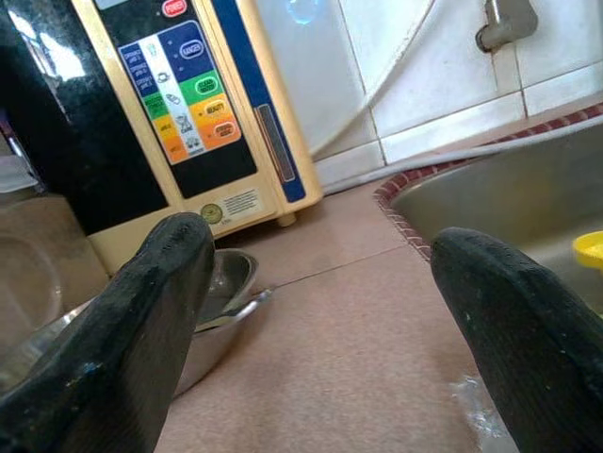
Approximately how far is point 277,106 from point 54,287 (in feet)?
0.748

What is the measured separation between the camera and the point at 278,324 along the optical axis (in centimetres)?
21.3

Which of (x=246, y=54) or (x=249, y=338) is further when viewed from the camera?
(x=246, y=54)

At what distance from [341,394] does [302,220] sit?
0.254 m

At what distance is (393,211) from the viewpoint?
0.332m

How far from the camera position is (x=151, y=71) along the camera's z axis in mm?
310

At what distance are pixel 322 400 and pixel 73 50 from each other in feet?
1.072

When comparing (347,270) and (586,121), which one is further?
(586,121)

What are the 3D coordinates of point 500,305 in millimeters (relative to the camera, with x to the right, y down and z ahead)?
(37, 15, 72)

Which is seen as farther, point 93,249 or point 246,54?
point 93,249

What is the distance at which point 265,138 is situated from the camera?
33.2 cm

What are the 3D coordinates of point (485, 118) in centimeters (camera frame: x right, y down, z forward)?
(23.8, -14.2, 49.4)

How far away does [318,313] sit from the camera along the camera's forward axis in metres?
0.209

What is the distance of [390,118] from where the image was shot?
493 mm

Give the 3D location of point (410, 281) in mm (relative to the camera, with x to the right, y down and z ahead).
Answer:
(58, 30, 207)

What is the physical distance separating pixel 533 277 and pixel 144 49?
33.1 centimetres

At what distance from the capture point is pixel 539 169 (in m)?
0.418

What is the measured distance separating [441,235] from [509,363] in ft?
0.121

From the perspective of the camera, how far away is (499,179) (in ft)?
1.383

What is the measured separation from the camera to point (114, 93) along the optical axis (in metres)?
0.314

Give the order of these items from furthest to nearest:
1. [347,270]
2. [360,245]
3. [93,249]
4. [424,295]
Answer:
[93,249]
[360,245]
[347,270]
[424,295]

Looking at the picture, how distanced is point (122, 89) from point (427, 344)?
0.304 m

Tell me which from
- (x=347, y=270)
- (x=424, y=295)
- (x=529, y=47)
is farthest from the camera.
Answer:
(x=529, y=47)
